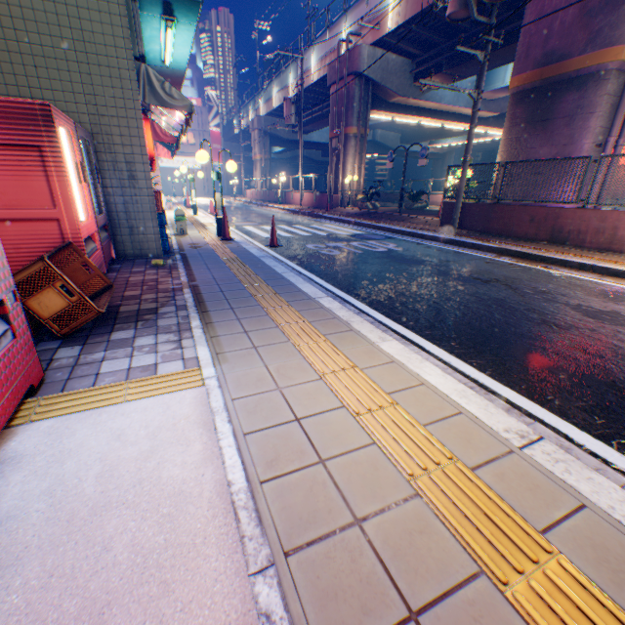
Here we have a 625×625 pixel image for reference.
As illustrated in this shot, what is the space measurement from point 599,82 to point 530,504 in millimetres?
12678

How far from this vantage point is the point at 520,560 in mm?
1208

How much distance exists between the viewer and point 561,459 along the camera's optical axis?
1677mm

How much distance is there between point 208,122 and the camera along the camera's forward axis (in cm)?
4538

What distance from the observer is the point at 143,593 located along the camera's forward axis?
1.08 m

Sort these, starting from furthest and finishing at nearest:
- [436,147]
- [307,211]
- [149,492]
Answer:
1. [436,147]
2. [307,211]
3. [149,492]

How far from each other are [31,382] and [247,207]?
26.1m

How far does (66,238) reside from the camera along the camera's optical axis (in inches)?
144

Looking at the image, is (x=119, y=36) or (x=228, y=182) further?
(x=228, y=182)

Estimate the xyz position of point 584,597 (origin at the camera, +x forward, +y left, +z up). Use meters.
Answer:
(1.10, -0.96, -1.00)

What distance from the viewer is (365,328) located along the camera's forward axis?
126 inches

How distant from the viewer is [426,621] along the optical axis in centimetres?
103

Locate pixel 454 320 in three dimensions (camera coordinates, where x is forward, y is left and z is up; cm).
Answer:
(402, -183, -11)

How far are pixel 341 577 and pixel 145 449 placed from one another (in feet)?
3.78

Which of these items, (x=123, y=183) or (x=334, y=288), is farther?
(x=123, y=183)

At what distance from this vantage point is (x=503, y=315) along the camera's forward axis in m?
4.23

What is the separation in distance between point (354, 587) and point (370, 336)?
211 cm

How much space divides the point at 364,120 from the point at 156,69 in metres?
15.4

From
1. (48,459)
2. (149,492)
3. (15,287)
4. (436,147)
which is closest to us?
(149,492)

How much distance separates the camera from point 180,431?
71.1 inches

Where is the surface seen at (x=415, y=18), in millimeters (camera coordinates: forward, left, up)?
(15430, -5087, 14538)

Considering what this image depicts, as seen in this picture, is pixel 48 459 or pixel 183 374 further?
pixel 183 374

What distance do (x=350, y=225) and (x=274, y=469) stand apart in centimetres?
1417
